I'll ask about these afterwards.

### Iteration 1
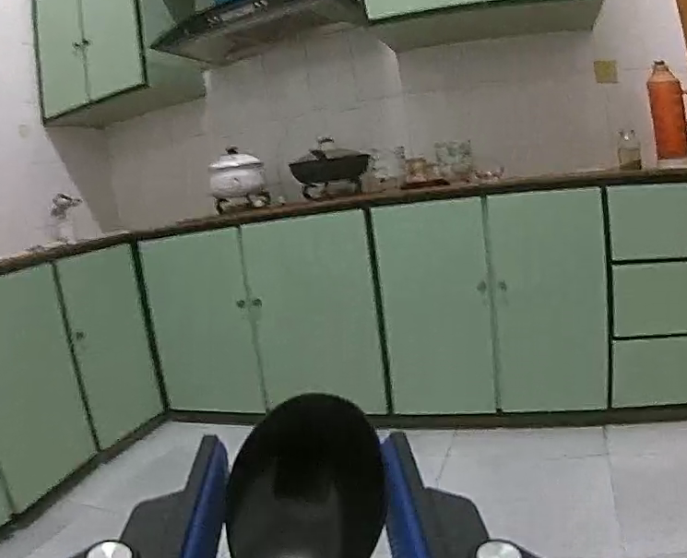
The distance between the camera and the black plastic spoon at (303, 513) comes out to 0.1 m.
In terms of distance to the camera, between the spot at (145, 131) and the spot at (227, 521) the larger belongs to the spot at (145, 131).

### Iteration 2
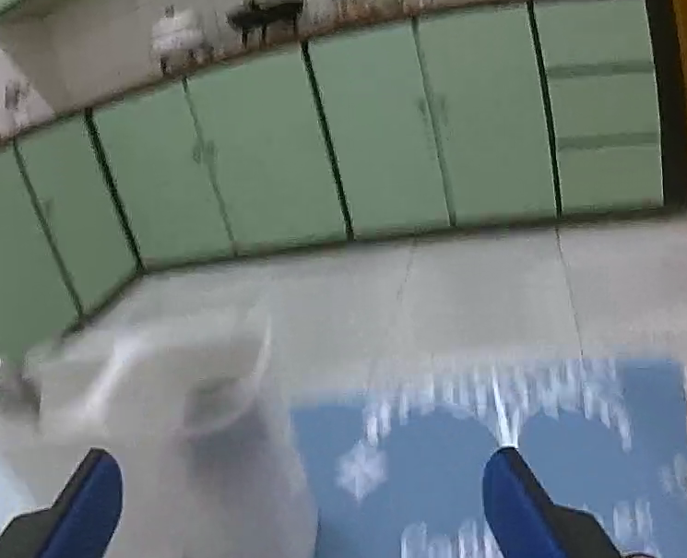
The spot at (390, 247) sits 2.0 m from the camera.
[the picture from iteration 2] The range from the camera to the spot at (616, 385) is 0.3 m.
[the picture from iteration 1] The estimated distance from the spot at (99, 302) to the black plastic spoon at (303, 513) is 2.0 m.
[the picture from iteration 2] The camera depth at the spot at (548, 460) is 0.3 m.
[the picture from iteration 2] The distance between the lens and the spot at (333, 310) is 1.7 m.
